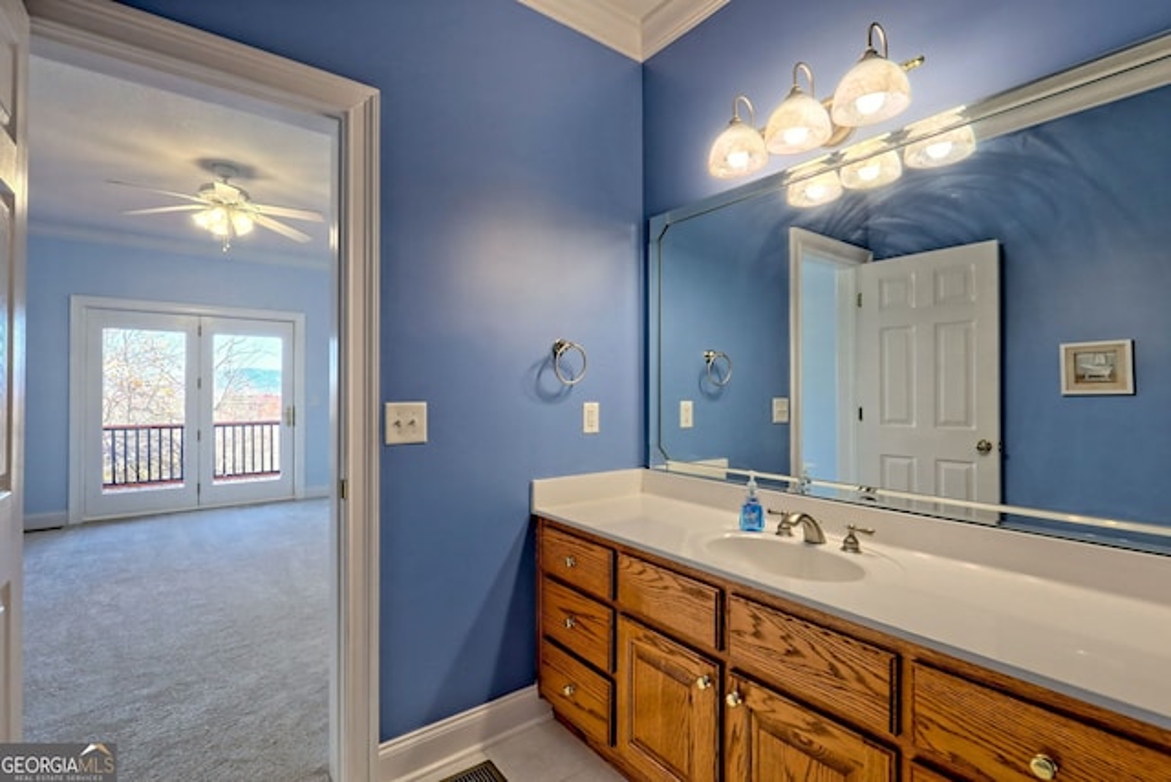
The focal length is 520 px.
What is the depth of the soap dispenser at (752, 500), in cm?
161.1
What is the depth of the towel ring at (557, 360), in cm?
197.5
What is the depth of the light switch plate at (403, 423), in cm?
163.2
